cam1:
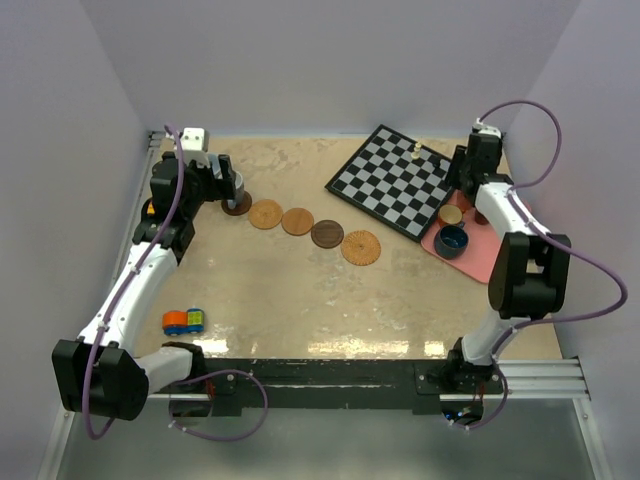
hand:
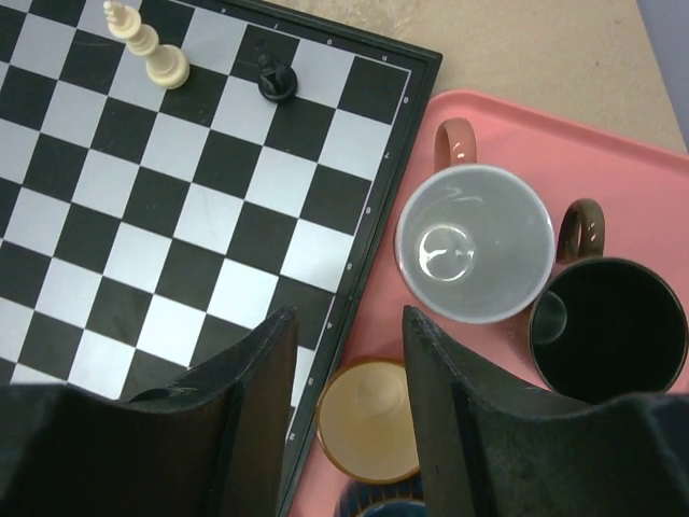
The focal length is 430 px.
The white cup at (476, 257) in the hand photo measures 2.6 inches across.
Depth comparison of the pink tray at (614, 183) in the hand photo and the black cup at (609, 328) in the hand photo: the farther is the pink tray.
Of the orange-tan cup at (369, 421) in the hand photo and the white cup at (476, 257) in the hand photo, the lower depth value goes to the orange-tan cup.
